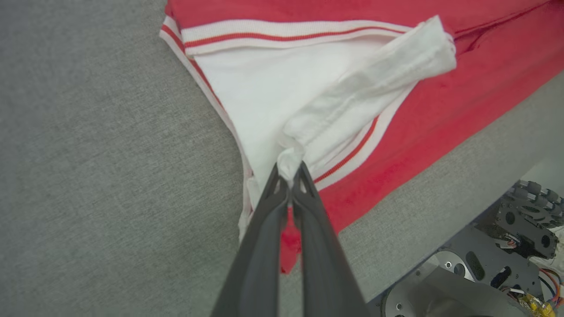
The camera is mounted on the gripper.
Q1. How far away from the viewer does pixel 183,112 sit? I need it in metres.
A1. 0.135 m, roughly.

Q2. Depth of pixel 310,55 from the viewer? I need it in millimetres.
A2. Pixel 310,55 sits about 139 mm away.

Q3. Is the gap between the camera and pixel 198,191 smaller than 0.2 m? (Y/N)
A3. Y.

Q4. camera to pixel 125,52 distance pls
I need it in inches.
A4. Pixel 125,52 sits about 5.2 in away.

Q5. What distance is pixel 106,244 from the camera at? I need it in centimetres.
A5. Its depth is about 12.5 cm.

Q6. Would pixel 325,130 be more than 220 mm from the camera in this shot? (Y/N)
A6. N.

